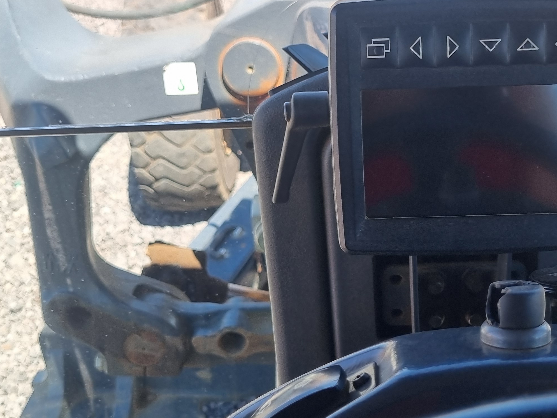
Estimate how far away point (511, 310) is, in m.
0.489
